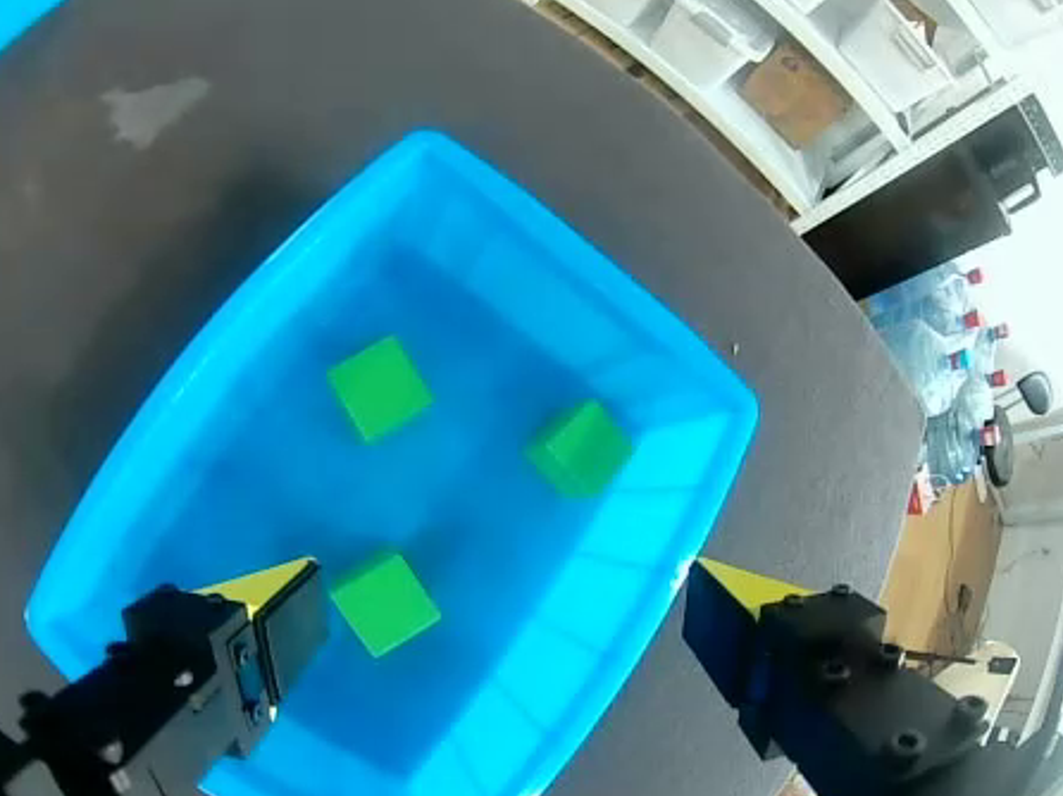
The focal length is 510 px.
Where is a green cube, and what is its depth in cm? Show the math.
Position in the image: (377, 384)
Edge pixels: (360, 354), (401, 426)
Size in the image = sqrt((401 - 360)**2 + (426 - 354)**2) = 83 px
True size ~ 3.0 cm
Distance = focal length * true size / size in the image = 510 * 3.0 / 83 = 18.4 cm
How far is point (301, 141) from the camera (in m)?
0.22
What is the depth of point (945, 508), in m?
1.52
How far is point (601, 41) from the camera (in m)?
1.28
